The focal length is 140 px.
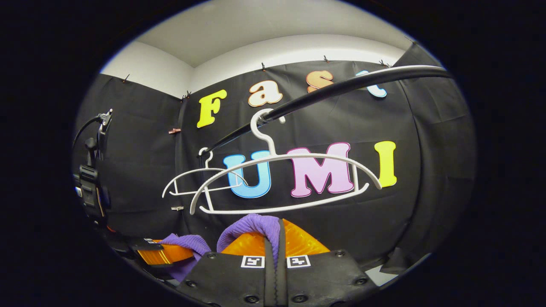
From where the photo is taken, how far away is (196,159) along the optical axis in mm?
879

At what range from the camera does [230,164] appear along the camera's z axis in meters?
0.806

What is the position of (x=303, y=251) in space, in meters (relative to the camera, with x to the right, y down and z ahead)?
(0.021, 0.076, 0.073)

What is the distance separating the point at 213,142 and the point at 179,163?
39.3 cm

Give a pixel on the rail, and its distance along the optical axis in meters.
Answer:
(341, 87), 0.122 meters

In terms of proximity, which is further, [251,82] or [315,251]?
[251,82]

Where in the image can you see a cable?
(87,123)

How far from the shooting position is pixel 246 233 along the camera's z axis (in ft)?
0.343

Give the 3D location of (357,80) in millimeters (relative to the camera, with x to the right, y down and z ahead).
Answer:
(90, -94, 104)

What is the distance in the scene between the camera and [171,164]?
0.908m

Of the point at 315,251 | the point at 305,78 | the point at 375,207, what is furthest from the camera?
the point at 305,78

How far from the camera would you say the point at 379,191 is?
1.910ft

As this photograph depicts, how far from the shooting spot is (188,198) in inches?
32.83

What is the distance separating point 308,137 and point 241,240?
691 mm

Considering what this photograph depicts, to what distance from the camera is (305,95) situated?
0.160 m

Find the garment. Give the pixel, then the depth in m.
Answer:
(251, 224), 0.113 m

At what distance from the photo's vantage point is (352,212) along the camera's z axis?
0.619 m

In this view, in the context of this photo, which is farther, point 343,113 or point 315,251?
point 343,113

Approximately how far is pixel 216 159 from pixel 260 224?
0.823 m

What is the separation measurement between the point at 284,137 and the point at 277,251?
70.6cm
